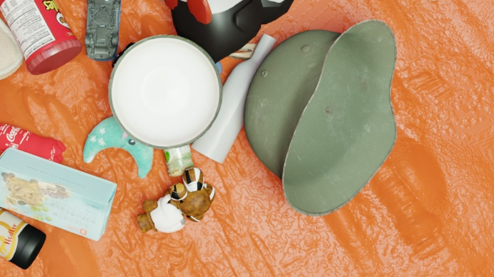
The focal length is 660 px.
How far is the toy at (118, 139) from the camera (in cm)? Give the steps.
Opposite edges: (86, 138), (153, 156)
Actual size ≈ 10.2 cm
Apparent size = √((153 − 86)² + (156 − 138)²) = 69 px
Distance from the camera = focal length × actual size ÷ apparent size = 660 × 10.2 ÷ 69 = 97.6 cm
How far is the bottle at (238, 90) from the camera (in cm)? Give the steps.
Opposite edges: (269, 35), (206, 156)
Actual size ≈ 19.9 cm
Apparent size = √((269 − 206)² + (156 − 35)²) = 136 px
Distance from the camera = focal length × actual size ÷ apparent size = 660 × 19.9 ÷ 136 = 96.6 cm
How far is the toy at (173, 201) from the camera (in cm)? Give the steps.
Opposite edges: (143, 232), (208, 183)
Actual size ≈ 11.6 cm
Apparent size = √((208 − 143)² + (232 − 183)²) = 81 px
Distance from the camera = focal length × actual size ÷ apparent size = 660 × 11.6 ÷ 81 = 94.5 cm
